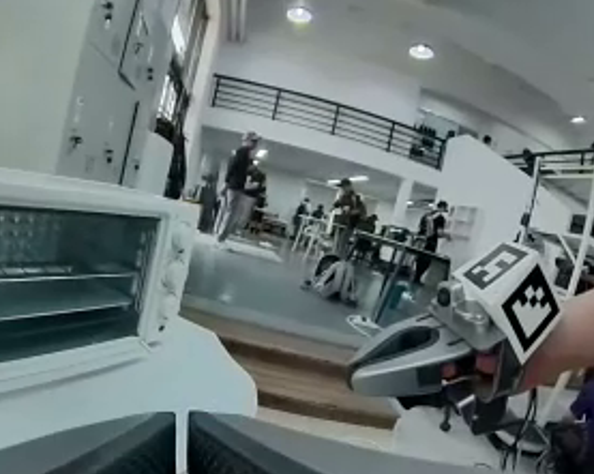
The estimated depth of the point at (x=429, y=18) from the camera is 2.316 meters.
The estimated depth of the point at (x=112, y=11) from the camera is 0.837 meters.
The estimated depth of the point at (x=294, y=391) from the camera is 1.768 meters.
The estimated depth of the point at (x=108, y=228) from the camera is 0.428 meters.
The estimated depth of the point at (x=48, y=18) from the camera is 0.682 meters.
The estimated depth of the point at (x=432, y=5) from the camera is 2.202 meters.
